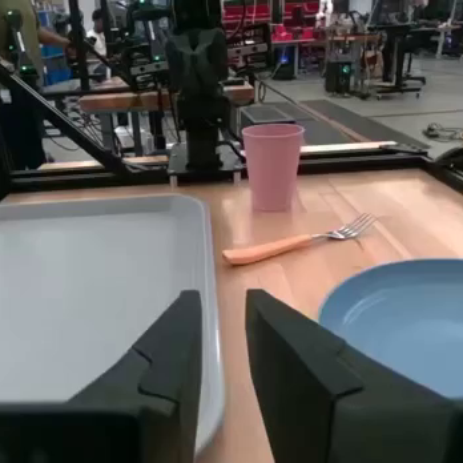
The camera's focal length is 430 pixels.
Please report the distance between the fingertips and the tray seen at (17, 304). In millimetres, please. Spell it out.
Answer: Three hundred sixty-two millimetres
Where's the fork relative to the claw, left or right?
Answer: Right
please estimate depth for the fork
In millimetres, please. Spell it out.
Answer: Four hundred sixty-one millimetres
